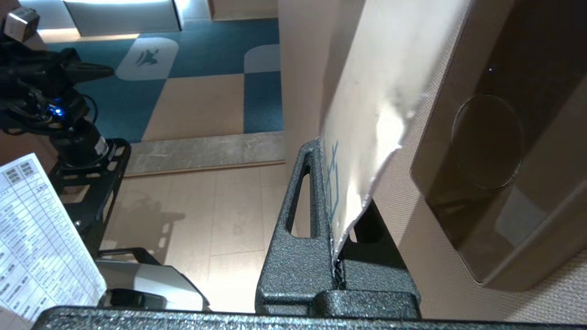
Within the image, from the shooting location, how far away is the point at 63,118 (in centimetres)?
54.9

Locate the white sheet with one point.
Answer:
[366,137]

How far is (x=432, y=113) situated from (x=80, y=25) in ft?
11.148

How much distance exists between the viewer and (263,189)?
130.3 centimetres

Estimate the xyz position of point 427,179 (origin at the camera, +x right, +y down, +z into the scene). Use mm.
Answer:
(67, 7, 148)

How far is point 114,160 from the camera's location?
0.669 m

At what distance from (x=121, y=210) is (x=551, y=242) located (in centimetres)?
142.3

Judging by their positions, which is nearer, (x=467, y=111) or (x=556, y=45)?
(x=556, y=45)

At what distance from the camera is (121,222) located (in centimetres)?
119.7

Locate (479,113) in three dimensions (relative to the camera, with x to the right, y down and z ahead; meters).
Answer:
(0.067, -0.019, 0.107)

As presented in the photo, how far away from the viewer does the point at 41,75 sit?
1.579 feet

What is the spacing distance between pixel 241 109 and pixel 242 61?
65.9cm

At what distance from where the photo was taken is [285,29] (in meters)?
0.743

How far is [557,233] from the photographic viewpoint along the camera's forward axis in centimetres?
8.8

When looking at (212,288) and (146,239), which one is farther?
(146,239)

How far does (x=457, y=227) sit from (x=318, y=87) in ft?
1.113

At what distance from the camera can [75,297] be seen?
0.464 m

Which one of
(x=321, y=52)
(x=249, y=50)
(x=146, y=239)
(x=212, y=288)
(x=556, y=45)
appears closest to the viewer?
(x=556, y=45)
